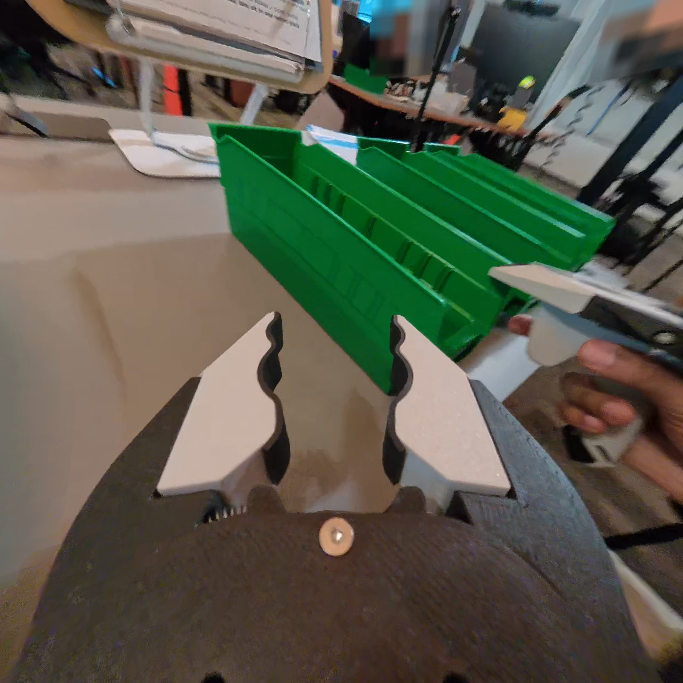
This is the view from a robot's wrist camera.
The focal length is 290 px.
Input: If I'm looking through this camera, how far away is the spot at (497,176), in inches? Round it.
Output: 19 inches
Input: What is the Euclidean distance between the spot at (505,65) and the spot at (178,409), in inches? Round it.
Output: 285 inches
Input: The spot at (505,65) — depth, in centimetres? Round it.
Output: 483 centimetres
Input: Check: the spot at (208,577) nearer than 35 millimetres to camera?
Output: no
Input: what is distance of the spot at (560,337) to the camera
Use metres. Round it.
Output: 0.19 metres
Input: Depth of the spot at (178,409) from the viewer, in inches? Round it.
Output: 3 inches
